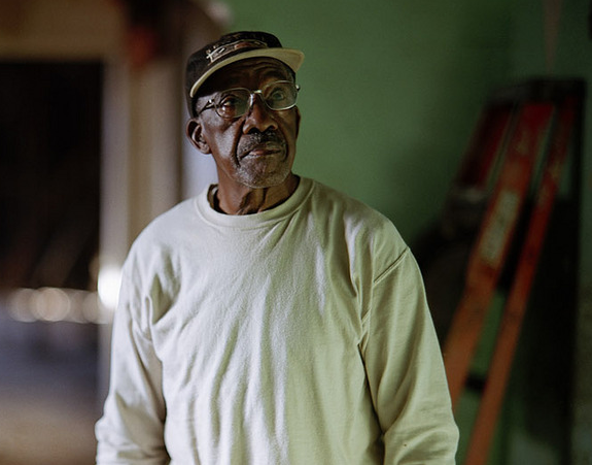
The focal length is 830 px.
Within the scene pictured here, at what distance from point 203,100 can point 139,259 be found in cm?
33

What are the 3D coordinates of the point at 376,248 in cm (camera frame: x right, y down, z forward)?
(14, 3, 152)

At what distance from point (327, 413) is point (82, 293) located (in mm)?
9969

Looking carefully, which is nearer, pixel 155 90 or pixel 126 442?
pixel 126 442

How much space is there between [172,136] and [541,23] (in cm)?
328

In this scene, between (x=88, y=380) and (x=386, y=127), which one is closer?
(x=386, y=127)

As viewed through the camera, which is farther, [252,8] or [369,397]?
[252,8]

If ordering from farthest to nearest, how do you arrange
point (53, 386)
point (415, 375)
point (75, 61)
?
point (75, 61), point (53, 386), point (415, 375)

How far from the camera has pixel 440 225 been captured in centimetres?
288

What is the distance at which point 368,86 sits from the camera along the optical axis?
306cm

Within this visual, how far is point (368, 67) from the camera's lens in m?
3.06

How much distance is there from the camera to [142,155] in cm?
652

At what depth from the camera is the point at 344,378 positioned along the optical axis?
1506mm

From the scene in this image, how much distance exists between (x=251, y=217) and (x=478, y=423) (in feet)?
4.50

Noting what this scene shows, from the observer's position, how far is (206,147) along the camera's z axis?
5.35ft

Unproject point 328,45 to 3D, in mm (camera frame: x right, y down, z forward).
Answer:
(109, -653, 3033)

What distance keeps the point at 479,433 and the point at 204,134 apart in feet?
4.81

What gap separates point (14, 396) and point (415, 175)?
582 cm

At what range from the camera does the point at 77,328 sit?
10.2 meters

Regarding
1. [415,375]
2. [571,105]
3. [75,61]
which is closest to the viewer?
[415,375]

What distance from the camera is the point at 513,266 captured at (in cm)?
279

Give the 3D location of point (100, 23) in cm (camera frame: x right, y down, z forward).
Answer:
(-153, -162, 648)

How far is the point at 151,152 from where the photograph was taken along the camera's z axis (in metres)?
6.36
